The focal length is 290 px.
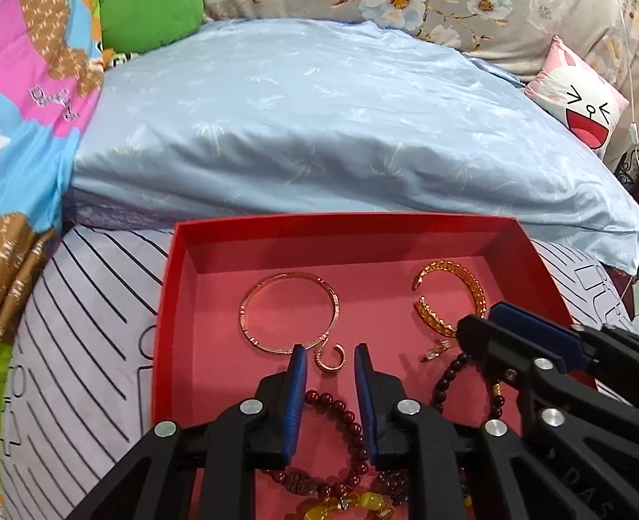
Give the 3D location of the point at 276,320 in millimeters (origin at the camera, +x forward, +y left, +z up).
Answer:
(171, 26, -36)

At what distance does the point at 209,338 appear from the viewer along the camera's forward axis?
0.159 meters

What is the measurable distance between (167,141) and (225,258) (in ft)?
0.496

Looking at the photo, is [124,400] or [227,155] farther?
[227,155]

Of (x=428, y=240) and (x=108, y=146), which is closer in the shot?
(x=428, y=240)

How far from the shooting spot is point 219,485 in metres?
0.046

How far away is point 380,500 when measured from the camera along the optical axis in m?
0.106

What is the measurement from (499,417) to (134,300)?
0.258 meters

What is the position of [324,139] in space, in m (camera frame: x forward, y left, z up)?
(0.252, -0.004, 0.112)

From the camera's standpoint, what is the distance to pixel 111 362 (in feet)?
0.461

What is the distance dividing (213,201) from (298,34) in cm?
61.9

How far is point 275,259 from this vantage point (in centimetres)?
18.4

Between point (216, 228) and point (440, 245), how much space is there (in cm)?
15.4

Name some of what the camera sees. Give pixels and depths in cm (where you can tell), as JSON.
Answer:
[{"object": "rose-gold bangle", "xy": [242, 312]}, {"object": "small rose-gold ring", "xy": [329, 364]}, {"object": "gold cuff", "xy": [474, 282], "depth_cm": 19.4}, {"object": "pale blue pillow", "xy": [329, 136], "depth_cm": 25.2}, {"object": "red tray", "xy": [168, 300], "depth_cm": 12.8}, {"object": "white face cushion", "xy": [578, 109]}]

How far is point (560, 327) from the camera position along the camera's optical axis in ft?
0.302

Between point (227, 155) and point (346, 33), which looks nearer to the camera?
point (227, 155)

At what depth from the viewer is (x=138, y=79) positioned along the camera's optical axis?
343mm

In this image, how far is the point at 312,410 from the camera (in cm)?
14.0
